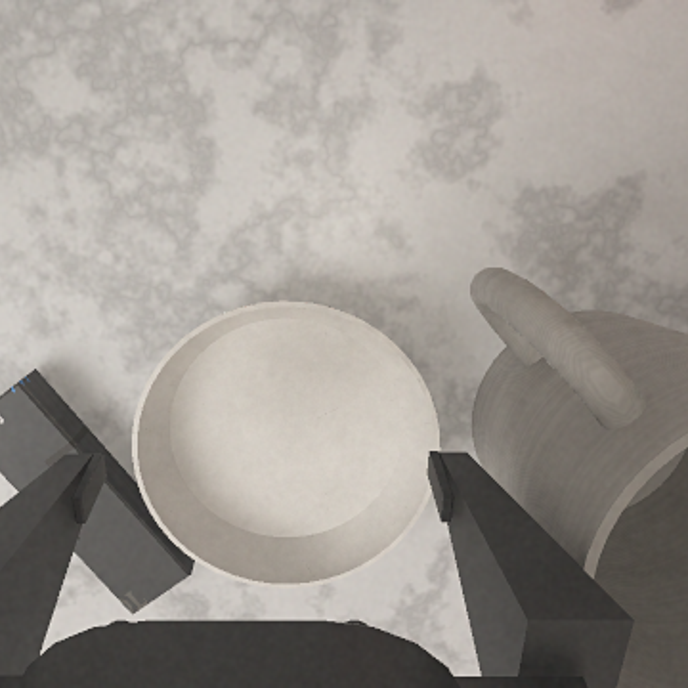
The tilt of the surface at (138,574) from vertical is 90°.
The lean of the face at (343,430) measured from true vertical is 90°.
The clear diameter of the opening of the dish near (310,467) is 9.1 cm.
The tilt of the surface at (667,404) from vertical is 2°.
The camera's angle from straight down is 15°.
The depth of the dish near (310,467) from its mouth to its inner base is 1.7 cm.
